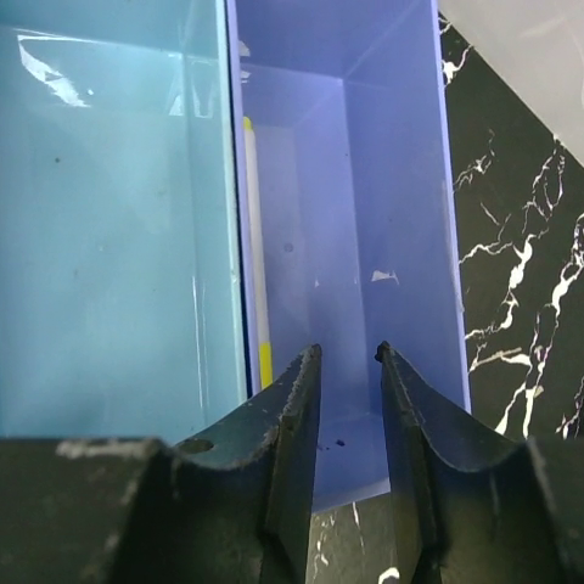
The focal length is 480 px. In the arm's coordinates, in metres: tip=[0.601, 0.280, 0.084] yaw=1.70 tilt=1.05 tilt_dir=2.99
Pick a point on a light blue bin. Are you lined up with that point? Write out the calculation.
Light blue bin: at (108, 286)
Going straight down, the gripper lands at: (295, 358)
Error right in the image ≈ -0.071 m
Error up in the image ≈ 0.027 m
Image right, in the arm's axes = (cos(yaw), sin(yaw)) = (cos(1.70), sin(1.70)) = (-0.129, 0.992)
Image up, in the arm's axes = (-sin(yaw), cos(yaw)) = (-0.992, -0.129)
Move = error right × image right + error up × image up = -0.071 × (-0.129, 0.992) + 0.027 × (-0.992, -0.129) = (-0.018, -0.074) m
New position = tip + move = (0.601, 0.280) + (-0.018, -0.074) = (0.583, 0.206) m
Length of the move = √((-0.018)² + (-0.074)²) = 0.076 m
Lined up (within 0.02 m)? 0.076 ≥ 0.02, so no
